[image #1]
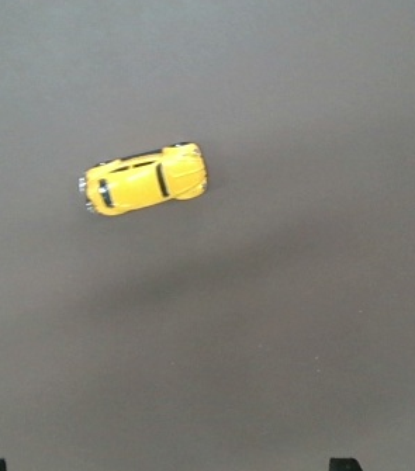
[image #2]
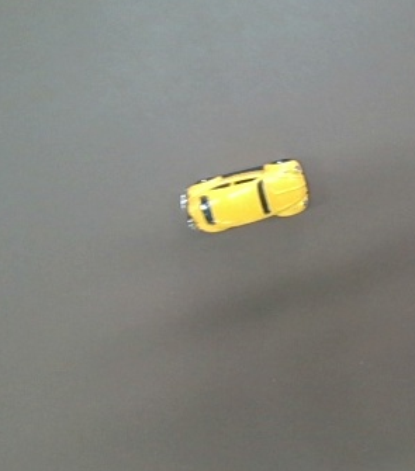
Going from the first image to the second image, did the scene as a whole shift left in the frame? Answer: no
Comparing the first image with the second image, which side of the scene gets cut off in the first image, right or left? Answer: left
